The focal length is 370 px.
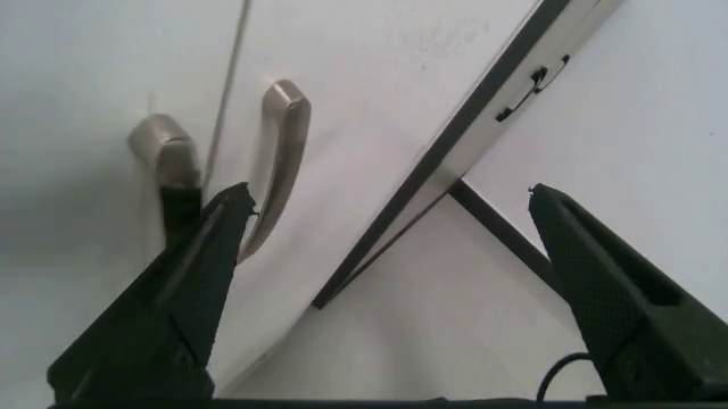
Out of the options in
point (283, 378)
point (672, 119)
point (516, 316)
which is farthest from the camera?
point (516, 316)

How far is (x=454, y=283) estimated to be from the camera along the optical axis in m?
1.075

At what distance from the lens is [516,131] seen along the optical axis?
43.30 inches

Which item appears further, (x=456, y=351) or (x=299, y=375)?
(x=456, y=351)

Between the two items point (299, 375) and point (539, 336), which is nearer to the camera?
point (299, 375)

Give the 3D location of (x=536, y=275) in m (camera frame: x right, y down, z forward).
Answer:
(0.594, 0.224, 1.250)

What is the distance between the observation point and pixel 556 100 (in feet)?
3.321

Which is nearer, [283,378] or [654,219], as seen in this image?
[283,378]

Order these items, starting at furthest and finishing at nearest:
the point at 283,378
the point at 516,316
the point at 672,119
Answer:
the point at 516,316, the point at 672,119, the point at 283,378

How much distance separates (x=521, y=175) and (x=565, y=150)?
14.6cm

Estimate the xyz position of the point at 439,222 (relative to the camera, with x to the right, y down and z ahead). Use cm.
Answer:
(25.8, 4.2, 122.0)

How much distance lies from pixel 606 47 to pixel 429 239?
678 millimetres

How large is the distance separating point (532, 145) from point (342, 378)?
83.6 cm

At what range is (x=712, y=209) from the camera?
36.04 inches

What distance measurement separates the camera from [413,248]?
1.096m

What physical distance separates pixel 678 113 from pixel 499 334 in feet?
2.319

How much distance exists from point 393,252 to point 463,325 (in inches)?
10.66

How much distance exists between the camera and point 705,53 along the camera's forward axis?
81.2 cm

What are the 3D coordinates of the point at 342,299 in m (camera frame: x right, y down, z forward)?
(-0.043, 0.214, 0.883)

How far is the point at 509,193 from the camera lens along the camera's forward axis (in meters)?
1.193

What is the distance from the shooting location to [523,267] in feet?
4.098

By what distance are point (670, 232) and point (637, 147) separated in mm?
254

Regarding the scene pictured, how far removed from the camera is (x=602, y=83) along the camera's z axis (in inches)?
36.93
